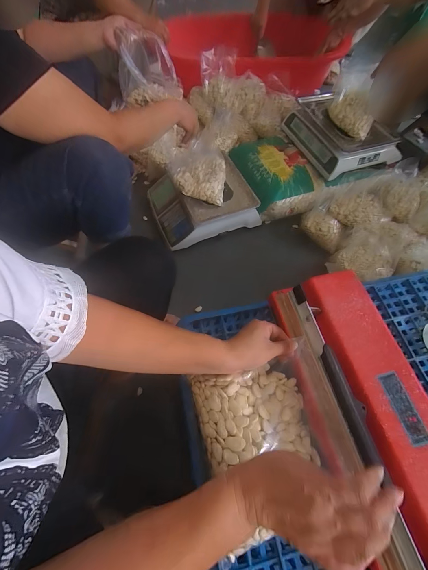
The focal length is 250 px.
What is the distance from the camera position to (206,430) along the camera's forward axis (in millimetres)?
356

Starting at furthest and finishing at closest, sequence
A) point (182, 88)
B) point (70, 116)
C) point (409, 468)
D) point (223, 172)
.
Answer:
1. point (182, 88)
2. point (223, 172)
3. point (70, 116)
4. point (409, 468)

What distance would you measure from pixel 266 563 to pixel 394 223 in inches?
40.05

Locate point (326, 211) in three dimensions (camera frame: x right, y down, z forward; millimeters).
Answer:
(413, -270, 929)

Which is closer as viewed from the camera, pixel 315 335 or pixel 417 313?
pixel 315 335

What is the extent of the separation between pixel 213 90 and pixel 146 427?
1.217 metres

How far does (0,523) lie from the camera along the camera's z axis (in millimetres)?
190

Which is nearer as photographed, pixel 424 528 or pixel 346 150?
pixel 424 528

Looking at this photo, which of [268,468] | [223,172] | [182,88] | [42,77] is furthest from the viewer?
[182,88]

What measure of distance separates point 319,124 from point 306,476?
1023mm

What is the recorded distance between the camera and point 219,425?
350 mm

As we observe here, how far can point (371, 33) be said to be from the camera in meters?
1.802

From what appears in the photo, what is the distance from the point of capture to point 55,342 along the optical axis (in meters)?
0.288

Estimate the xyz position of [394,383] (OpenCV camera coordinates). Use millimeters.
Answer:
(249, 136, 351)

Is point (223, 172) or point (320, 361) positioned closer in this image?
point (320, 361)

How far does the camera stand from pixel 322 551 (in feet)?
0.746

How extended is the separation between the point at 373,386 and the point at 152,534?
1.029 ft

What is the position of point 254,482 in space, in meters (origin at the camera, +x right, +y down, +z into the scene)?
(0.041, 0.199, 0.255)

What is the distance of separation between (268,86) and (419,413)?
4.289 ft

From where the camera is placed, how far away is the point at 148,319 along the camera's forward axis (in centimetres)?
35.0

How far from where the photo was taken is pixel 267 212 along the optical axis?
918mm

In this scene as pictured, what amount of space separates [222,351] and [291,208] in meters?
0.750

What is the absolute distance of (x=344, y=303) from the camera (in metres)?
0.408
